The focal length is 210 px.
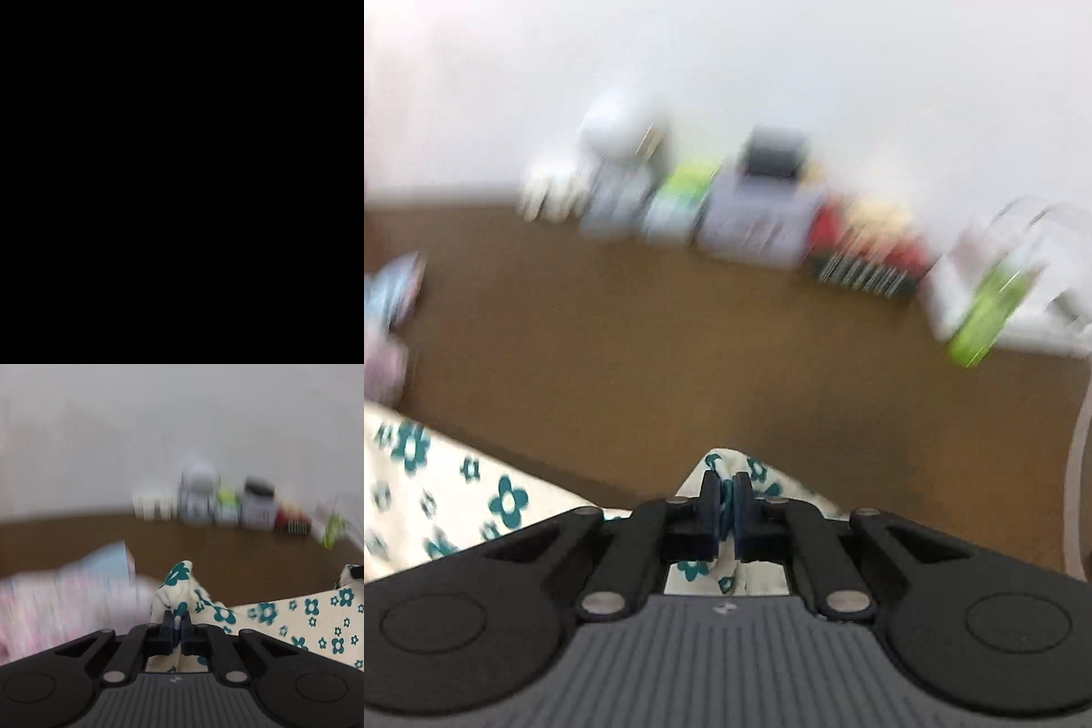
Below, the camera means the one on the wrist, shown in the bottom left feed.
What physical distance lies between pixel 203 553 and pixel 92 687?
1.111ft

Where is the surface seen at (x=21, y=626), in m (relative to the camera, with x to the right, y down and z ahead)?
(-0.155, 0.073, 0.147)

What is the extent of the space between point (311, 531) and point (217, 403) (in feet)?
1.337

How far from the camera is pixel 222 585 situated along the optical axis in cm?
31.7

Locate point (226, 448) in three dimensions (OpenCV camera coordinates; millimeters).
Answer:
(103, -229, 445)

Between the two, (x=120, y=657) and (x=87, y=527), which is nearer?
(x=120, y=657)

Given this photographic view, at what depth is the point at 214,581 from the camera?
322 millimetres

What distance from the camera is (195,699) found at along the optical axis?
0.151 feet

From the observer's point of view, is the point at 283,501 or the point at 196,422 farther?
the point at 283,501

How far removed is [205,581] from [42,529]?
377mm

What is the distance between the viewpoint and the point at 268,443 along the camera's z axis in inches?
17.41

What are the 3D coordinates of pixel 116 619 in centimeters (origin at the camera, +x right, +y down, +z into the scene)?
(-6.6, 7.3, 19.4)

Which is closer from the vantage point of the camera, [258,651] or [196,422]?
[258,651]

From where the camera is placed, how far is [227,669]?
6.0 centimetres

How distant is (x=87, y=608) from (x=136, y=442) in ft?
1.201

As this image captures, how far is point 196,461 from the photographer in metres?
0.457

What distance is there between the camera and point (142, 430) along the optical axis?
400 millimetres

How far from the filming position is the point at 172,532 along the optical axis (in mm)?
426

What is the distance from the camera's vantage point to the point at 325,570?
37.9 centimetres

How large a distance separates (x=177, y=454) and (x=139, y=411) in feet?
0.434

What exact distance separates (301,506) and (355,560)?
22.7 centimetres

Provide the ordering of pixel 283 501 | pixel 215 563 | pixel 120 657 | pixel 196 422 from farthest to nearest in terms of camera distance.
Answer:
pixel 283 501
pixel 196 422
pixel 215 563
pixel 120 657

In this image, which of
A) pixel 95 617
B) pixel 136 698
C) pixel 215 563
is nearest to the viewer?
pixel 136 698
